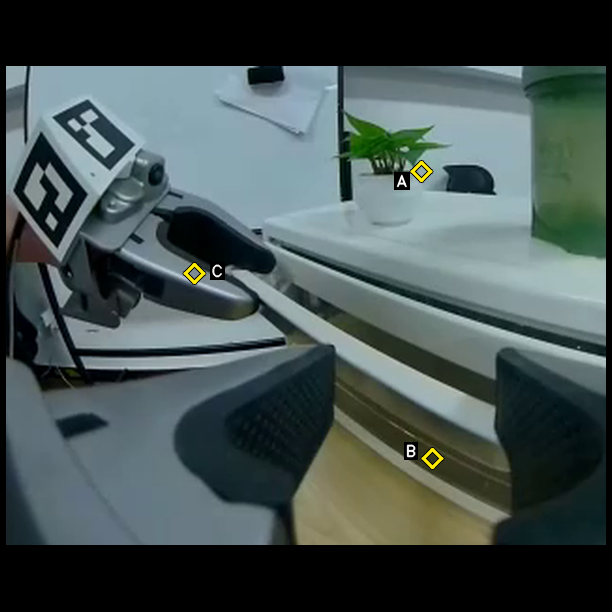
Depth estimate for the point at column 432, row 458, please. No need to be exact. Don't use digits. Twenty-five centimetres.
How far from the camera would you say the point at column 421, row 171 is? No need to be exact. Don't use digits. One hundred fourteen centimetres.
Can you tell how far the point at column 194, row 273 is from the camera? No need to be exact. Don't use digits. Twenty centimetres.
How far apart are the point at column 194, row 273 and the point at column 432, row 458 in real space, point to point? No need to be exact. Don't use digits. Twenty-five centimetres.
